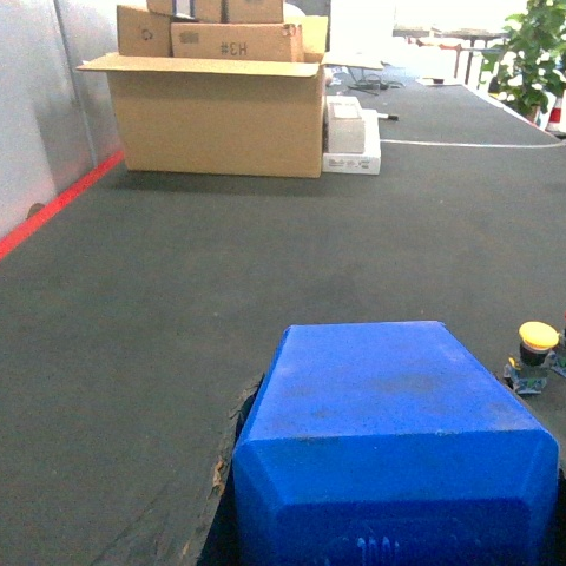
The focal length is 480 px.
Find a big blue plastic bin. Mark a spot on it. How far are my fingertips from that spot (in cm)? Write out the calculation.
Where the fingertips would meet: at (376, 403), depth ≈ 10.0 cm
Big blue plastic bin: at (389, 436), depth ≈ 6.6 cm
Forward = object depth - fingertip depth = 6.6 - 10.0 = -3.4 cm
Right of the fingertips ≈ -0.1 cm
Down from the fingertips ≈ -0.3 cm
Distance = √(forward² + right² + down²) = √((-3.4)² + (-0.1)² + (-0.3)²) = 3.4 cm
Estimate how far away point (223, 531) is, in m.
0.065
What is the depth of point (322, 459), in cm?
6.5
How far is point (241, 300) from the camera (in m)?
0.686
